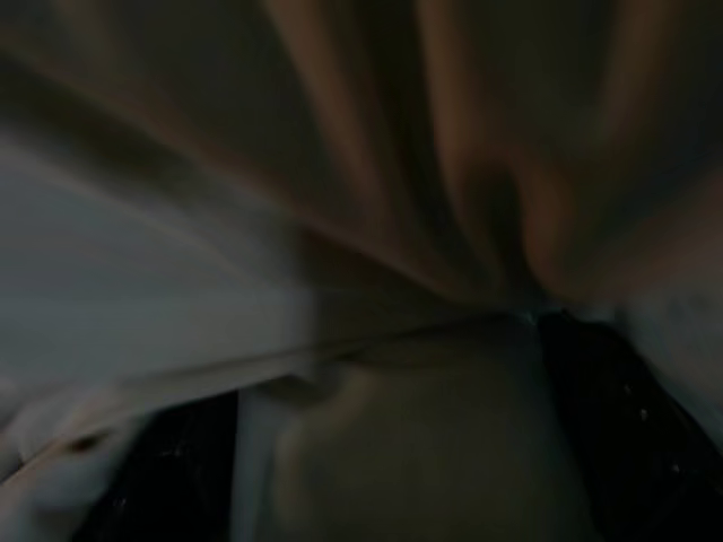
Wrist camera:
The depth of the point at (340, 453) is 7.5 cm.
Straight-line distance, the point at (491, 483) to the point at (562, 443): 1.5 cm.
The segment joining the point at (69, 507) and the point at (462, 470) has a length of 6.1 cm.
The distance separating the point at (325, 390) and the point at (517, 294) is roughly 3.7 cm.
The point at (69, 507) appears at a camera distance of 6.9 cm.
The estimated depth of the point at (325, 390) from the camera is 7.8 cm.
